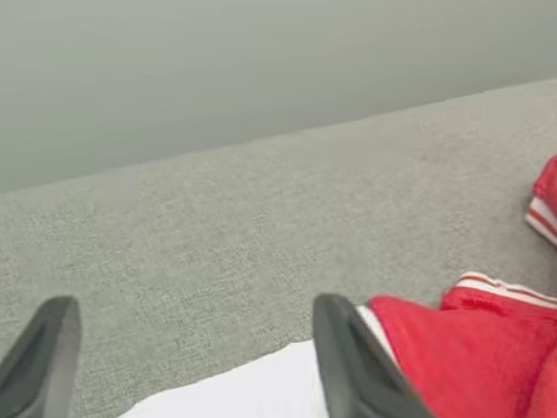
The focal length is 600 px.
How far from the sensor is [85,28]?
50.6 cm

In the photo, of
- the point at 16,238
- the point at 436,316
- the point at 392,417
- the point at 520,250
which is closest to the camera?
the point at 392,417

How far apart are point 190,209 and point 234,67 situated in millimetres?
283

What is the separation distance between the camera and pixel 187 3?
1.753 ft

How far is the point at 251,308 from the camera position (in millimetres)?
288

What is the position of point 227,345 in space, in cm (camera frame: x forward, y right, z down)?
(26.8, -2.3, 6.3)

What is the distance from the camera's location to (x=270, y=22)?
1.915ft

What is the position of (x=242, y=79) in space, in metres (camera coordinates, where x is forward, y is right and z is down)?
(0.611, -0.038, -0.129)

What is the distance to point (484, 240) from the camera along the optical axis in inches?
14.03

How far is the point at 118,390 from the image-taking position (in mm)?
240

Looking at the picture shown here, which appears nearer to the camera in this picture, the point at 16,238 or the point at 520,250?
the point at 16,238

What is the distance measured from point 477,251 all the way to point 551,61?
525mm

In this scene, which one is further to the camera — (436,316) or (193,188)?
(193,188)

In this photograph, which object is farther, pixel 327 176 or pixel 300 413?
pixel 327 176

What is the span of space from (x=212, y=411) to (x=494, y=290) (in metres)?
0.157

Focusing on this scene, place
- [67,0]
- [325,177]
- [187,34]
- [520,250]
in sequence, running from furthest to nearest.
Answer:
[187,34] → [67,0] → [325,177] → [520,250]

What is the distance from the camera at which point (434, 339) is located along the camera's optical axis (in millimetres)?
269

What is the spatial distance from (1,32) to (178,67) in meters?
0.164

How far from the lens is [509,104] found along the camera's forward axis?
516 millimetres

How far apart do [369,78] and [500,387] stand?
47.3cm

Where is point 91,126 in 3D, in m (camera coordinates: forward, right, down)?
(0.569, -0.183, -0.082)

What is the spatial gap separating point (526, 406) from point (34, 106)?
0.461 m

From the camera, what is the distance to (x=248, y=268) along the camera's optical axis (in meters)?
0.311
